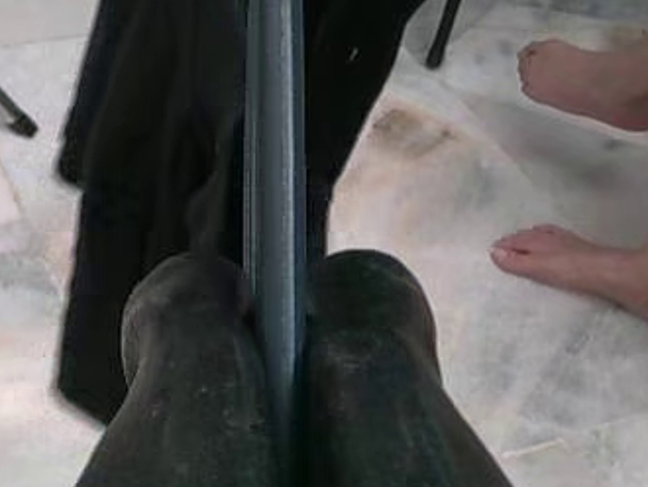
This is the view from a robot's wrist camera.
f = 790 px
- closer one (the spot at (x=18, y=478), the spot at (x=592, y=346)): spot at (x=18, y=478)
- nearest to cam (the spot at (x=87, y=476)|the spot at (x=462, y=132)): spot at (x=87, y=476)
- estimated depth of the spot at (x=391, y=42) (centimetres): 19
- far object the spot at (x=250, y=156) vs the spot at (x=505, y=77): spot at (x=505, y=77)
